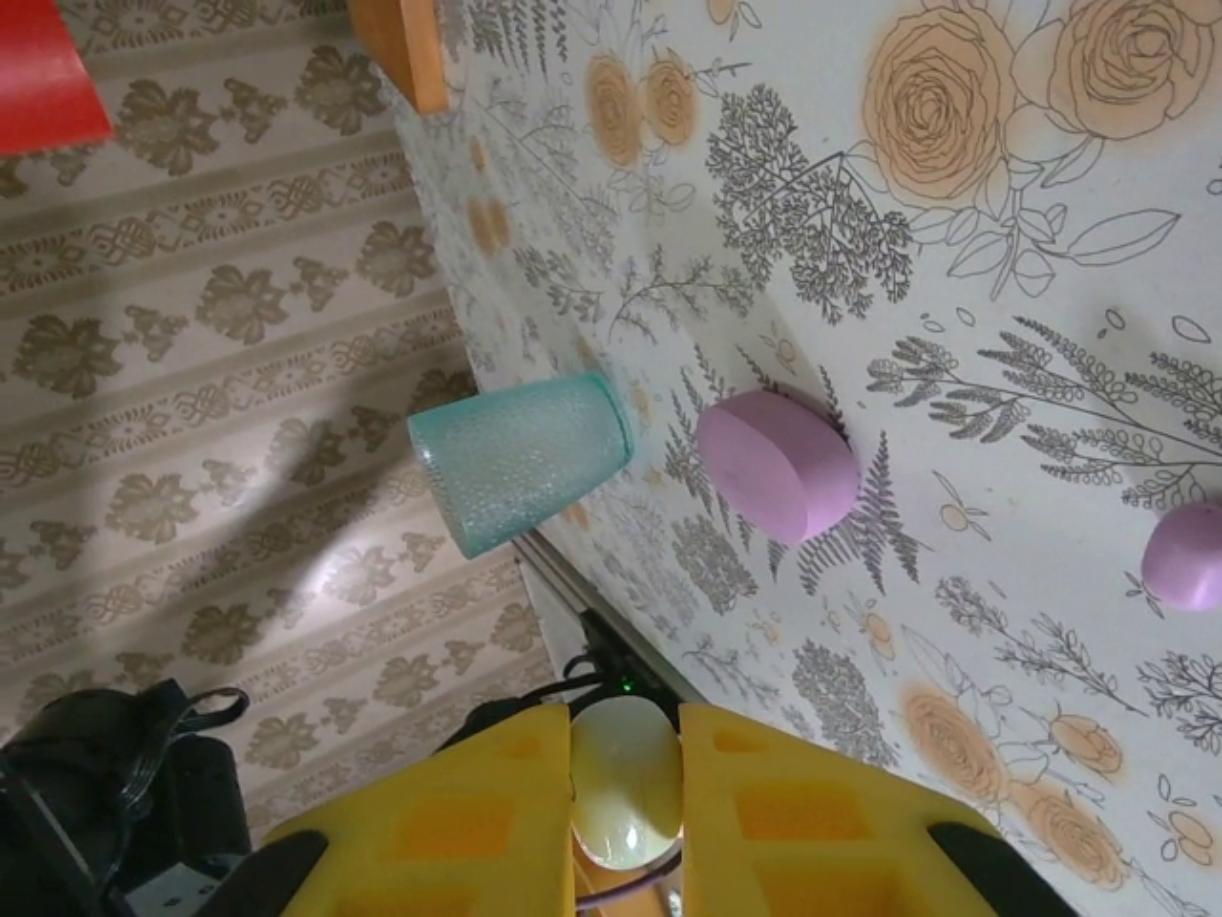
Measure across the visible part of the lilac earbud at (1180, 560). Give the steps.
Real size ≈ 1.9 cm
Opposite edges: (1180, 507), (1180, 610)
Size in the image = 610 − 507 = 103 px
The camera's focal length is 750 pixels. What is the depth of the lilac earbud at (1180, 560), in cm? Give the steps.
Depth = focal length × real size ÷ size in the image = 750 × 1.9 ÷ 103 = 13.8 cm
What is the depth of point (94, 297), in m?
0.582
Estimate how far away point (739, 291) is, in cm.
25.1
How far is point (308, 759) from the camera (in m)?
0.784
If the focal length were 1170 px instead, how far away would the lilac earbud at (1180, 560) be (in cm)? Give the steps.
Depth = focal length × real size ÷ size in the image = 1170 × 1.9 ÷ 103 = 21.6 cm
